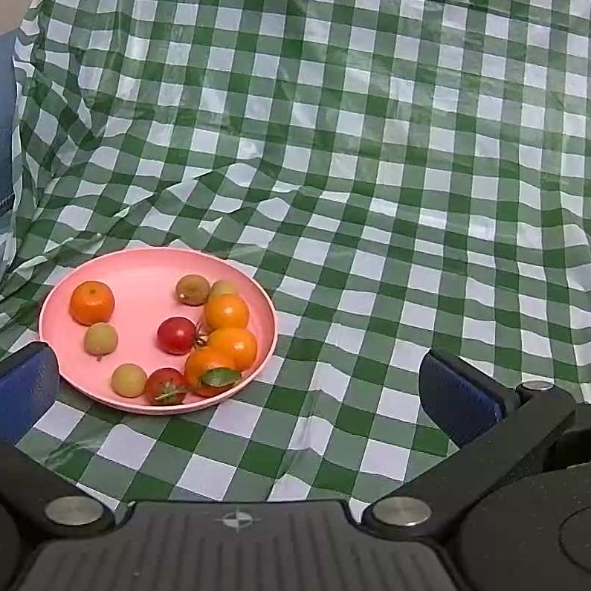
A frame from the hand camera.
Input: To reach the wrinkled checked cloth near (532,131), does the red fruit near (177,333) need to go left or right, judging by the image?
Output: right
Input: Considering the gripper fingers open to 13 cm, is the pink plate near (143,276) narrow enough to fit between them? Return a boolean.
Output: false
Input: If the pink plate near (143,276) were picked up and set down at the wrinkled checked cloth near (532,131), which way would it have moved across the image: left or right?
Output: right
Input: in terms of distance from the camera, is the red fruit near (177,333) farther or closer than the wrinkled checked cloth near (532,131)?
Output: closer
